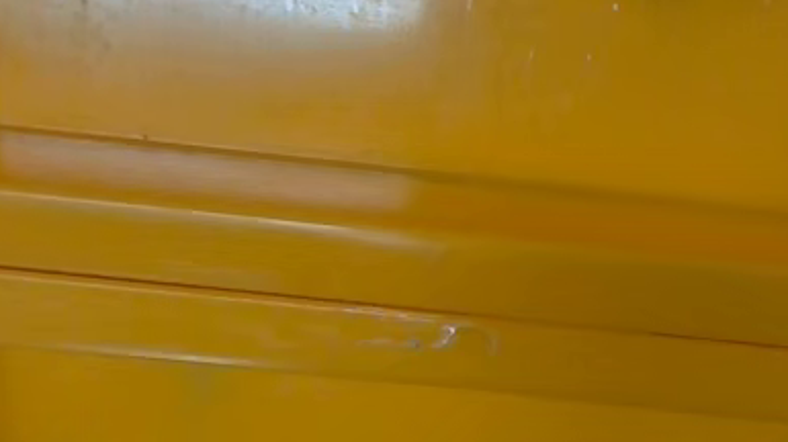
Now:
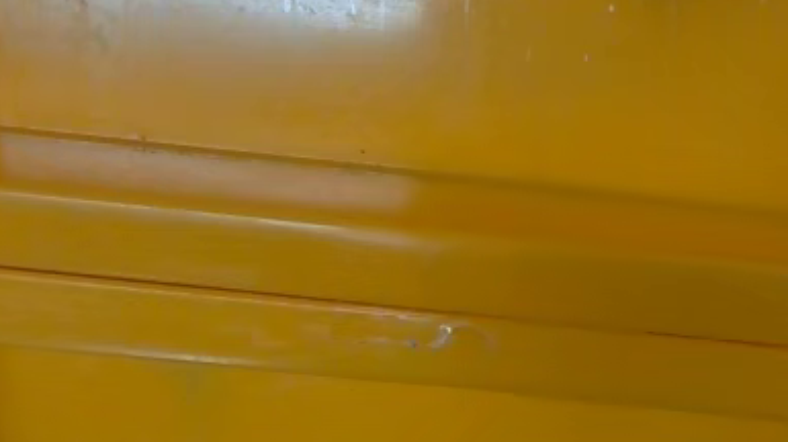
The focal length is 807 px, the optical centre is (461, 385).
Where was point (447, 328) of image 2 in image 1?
[449, 328]
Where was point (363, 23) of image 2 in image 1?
[365, 22]
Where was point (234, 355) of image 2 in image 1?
[236, 355]
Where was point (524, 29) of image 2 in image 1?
[528, 28]
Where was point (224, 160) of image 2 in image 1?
[225, 159]
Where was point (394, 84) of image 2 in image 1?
[396, 83]
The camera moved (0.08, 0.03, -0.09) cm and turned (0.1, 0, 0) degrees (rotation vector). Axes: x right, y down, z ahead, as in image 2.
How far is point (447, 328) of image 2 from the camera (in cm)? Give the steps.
In image 1: (449, 328)
Lens distortion: small
Corrected for the turn = (449, 328) rotated by (-0.1, 0, 0) degrees = (449, 329)
Disparity in x = 449 - 447 = 2 px, too small to triangulate
Depth by eye ≈ 15.4 cm
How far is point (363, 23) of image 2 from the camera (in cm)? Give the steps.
In image 1: (365, 22)
Lens distortion: small
Corrected for the turn = (365, 22) rotated by (-0.1, 0, 0) degrees = (365, 24)
Disparity in x = 365 - 363 = 2 px, too small to triangulate
Depth by eye ≈ 19.5 cm
